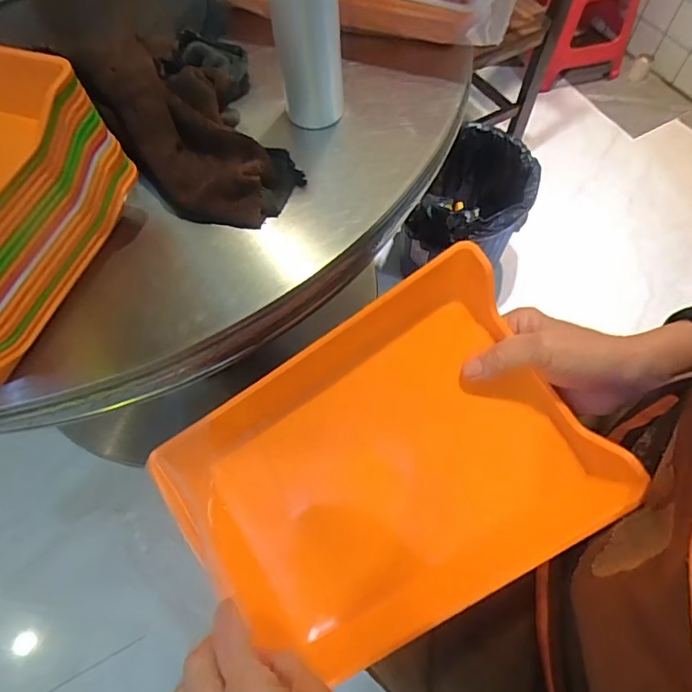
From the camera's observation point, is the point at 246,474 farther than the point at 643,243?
No

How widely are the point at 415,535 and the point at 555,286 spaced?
988 mm

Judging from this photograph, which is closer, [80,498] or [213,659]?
[213,659]

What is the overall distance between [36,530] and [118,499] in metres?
0.18

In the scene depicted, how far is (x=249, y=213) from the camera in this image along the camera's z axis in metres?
0.38

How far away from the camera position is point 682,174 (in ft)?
4.43

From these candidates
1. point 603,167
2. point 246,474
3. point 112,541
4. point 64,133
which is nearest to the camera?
point 64,133

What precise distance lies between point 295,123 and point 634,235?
1118 mm

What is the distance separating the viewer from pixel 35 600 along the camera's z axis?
92.8 cm

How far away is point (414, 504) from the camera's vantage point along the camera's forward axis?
14.45 inches

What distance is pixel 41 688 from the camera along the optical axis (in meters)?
0.84

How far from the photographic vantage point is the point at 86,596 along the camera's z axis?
0.93m

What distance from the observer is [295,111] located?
1.428 ft

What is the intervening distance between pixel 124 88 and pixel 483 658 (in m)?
0.51

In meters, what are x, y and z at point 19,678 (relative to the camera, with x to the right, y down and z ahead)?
(-0.567, 0.578, 0.851)

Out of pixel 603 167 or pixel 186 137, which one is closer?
pixel 186 137

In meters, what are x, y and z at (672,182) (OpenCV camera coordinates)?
(0.890, -0.444, 1.335)

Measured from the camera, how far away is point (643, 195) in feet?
4.36

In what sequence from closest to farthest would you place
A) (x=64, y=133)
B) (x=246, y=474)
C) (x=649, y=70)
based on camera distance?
(x=64, y=133)
(x=246, y=474)
(x=649, y=70)

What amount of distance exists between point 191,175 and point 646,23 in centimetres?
177.7

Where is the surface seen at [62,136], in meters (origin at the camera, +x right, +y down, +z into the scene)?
(-0.182, -0.135, 0.315)

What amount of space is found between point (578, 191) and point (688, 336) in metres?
1.15

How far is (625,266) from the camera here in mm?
1194
